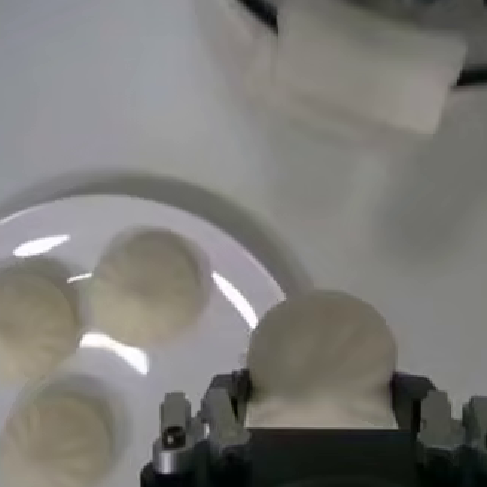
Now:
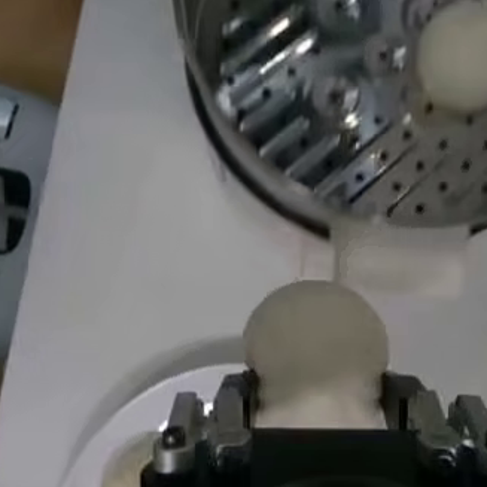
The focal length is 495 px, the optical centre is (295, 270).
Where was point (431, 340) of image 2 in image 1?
[392, 240]
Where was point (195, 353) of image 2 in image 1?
[114, 185]
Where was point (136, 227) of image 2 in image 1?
[76, 18]
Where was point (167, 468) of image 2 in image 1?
on the gripper
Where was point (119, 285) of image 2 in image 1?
[41, 82]
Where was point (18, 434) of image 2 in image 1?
out of view
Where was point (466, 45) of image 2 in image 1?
out of view
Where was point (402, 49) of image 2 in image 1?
out of view
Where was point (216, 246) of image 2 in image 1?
[168, 66]
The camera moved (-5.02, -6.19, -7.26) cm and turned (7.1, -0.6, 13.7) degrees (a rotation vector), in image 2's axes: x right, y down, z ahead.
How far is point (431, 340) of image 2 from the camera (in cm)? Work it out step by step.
Match in image 1: (392, 240)
Lens distortion: small
With the camera's turn undone = (392, 240) rotated by (-7.1, 0.6, -13.7) degrees = (395, 278)
Shift in y = 278 - 340 = -62 px
Pixels from centre = 278 - 270 = 8 px
Depth = (focal length * move down - pixels from centre * move ahead) / shift = (495 * (-6.19) - 8 * (-7.26)) / (-62) = (-3064.05 - (-58.08)) / (-62) = -3005.97 / (-62) = 48.5 cm
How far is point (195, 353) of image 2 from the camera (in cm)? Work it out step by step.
Match in image 1: (114, 185)
Lens distortion: small
With the camera's turn undone = (114, 185) rotated by (-7.1, 0.6, -13.7) degrees = (114, 291)
Shift in x = 114 - 195 = -81 px
Pixels from centre = 114 - 295 = -181 px
Depth = (focal length * move right - pixels from centre * move ahead) / shift = (495 * (-5.02) - (-181) * (-7.26)) / (-81) = (-2484.9 - 1314.06) / (-81) = -3798.96 / (-81) = 46.9 cm
